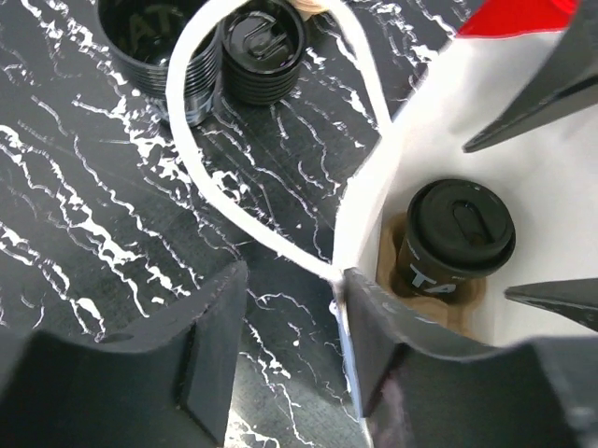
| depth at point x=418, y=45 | 19 inches |
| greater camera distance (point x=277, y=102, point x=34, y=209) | Point x=277, y=102 |
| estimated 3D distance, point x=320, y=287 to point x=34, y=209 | 12 inches |
